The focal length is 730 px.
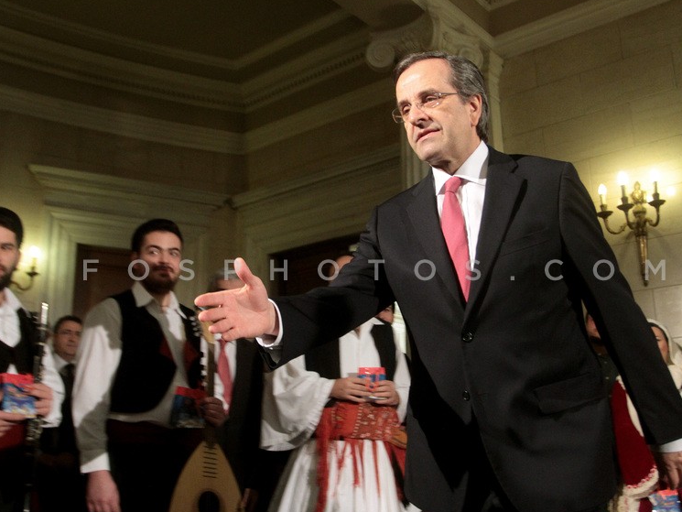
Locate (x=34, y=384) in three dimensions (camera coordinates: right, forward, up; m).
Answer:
(-1.13, 2.75, -0.48)

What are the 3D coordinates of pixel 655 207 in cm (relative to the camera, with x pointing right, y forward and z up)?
(211, 481, 33)

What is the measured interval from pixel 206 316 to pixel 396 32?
14.6 ft

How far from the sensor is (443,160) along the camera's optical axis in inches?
62.9

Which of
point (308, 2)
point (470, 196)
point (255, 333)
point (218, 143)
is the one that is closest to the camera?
point (255, 333)

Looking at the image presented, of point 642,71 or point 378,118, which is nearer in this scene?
point 642,71

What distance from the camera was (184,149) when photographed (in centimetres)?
770

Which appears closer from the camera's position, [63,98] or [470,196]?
[470,196]

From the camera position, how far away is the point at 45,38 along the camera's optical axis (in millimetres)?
6944

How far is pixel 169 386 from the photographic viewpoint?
3.03 meters

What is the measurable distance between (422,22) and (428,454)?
170 inches

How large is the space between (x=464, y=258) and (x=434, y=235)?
8 centimetres

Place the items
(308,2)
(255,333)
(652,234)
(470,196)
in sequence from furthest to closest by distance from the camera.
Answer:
(308,2)
(652,234)
(470,196)
(255,333)

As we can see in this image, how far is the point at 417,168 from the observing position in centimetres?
514

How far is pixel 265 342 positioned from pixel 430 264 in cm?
37

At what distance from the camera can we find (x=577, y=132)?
5.36m

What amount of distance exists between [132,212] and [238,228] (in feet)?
3.69

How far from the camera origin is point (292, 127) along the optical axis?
24.7 ft

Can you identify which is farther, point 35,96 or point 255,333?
point 35,96

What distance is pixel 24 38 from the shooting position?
6.83m

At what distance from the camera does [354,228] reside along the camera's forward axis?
266 inches

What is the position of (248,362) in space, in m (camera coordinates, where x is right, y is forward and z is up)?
(-0.44, 3.51, -0.51)

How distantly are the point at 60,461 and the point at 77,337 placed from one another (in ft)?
4.92
